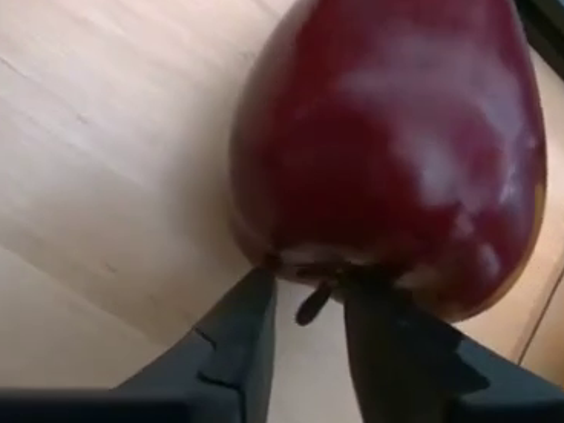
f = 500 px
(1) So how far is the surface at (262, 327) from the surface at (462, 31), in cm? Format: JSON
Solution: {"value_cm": 6.7}
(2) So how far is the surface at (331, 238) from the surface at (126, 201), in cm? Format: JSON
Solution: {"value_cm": 6.1}
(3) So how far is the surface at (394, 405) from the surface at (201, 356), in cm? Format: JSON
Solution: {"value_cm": 3.2}
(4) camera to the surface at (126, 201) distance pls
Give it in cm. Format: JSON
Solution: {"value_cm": 12.9}
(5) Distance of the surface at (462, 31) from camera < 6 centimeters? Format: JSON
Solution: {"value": false}
